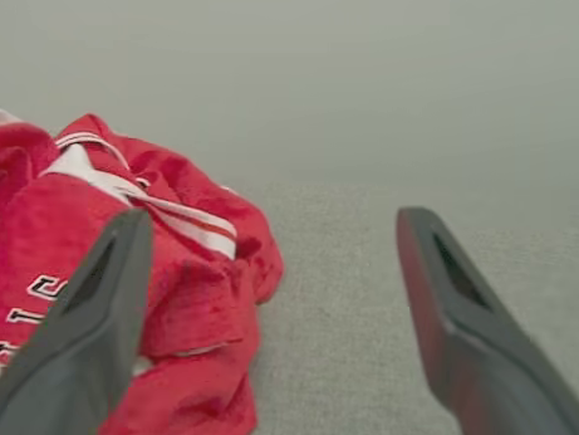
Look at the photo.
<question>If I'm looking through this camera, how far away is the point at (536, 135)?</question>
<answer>Around 30.2 in</answer>
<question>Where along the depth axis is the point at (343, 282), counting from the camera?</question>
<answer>Around 14.0 in</answer>
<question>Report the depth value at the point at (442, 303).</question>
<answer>Around 3.4 in</answer>
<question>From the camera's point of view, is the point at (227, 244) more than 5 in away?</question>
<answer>Yes</answer>
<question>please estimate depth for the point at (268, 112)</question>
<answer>Around 31.8 in</answer>
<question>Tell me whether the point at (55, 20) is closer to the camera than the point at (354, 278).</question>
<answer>No</answer>
